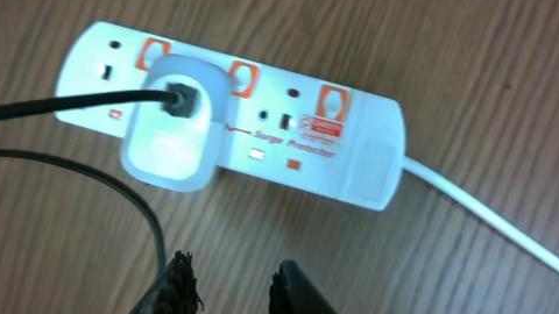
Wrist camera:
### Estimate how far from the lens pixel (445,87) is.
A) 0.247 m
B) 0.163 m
A) 0.247 m

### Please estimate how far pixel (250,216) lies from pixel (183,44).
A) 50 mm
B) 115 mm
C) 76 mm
B) 115 mm

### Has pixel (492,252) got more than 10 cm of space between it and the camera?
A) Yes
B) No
A) Yes

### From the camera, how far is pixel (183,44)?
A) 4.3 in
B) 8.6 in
B) 8.6 in

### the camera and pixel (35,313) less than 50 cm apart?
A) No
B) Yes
B) Yes

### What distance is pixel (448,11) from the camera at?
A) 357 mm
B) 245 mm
B) 245 mm

